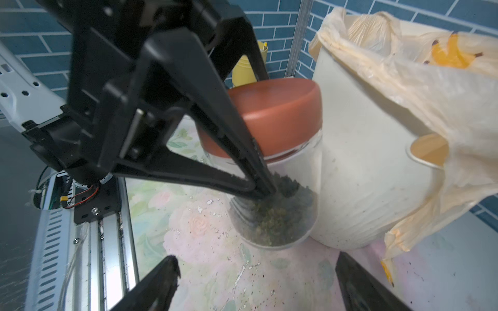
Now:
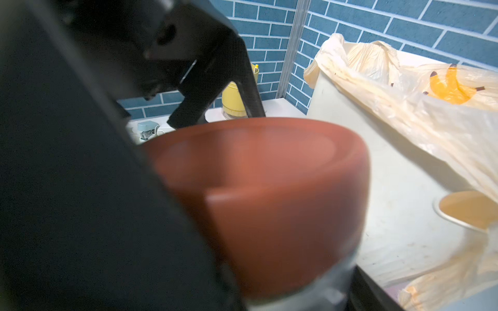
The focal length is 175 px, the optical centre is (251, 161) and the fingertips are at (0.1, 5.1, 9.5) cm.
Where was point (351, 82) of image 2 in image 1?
[342, 50]
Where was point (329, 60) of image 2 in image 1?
[327, 33]
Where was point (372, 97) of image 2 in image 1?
[357, 62]
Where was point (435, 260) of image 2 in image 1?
[413, 202]
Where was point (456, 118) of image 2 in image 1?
[417, 73]
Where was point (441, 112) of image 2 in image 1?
[406, 70]
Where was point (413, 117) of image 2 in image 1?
[387, 75]
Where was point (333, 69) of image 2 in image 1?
[329, 41]
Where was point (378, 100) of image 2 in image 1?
[361, 63]
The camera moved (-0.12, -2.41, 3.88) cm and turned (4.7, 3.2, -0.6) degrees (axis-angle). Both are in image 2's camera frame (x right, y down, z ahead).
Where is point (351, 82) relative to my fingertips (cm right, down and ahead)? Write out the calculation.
Match in image 1: (342, 50)
Lens distortion: small
With the camera's turn undone = (342, 50) rotated by (-4.7, -3.2, 0.6) degrees = (327, 73)
Disparity in x = 327 - 351 = -24 px
Pixels from centre = 327 - 251 = 76 px
Depth = (focal length · move right - pixels from centre · move ahead) / disparity = (175 · (-0.12) - 76 · 3.88) / (-24) = (-21 - 294.88) / (-24) = -315.88 / (-24) = 13.2 cm
Right of the camera ≈ 7.5 cm
Down from the camera ≈ -5.6 cm
Offset = (right, down, depth) - fingertips = (7.5, -5.6, 13.2) - (0.1, 5.1, 9.5) = (7.4, -10.7, 3.7) cm
Is that point where the fingertips would close? no
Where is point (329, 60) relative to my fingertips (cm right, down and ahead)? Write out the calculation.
Match in image 1: (327, 33)
Lens distortion: small
With the camera's turn undone = (327, 33) rotated by (-4.7, -3.2, 0.6) degrees = (313, 57)
Disparity in x = 313 - 329 = -16 px
Pixels from centre = 313 - 251 = 62 px
Depth = (focal length · move right - pixels from centre · move ahead) / disparity = (175 · (-0.12) - 62 · 3.88) / (-16) = (-21 - 240.56) / (-16) = -261.56 / (-16) = 16.3 cm
Right of the camera ≈ 7.3 cm
Down from the camera ≈ -8.7 cm
Offset = (right, down, depth) - fingertips = (7.3, -8.7, 16.3) - (0.1, 5.1, 9.5) = (7.2, -13.8, 6.8) cm
Is that point where the fingertips would close? no
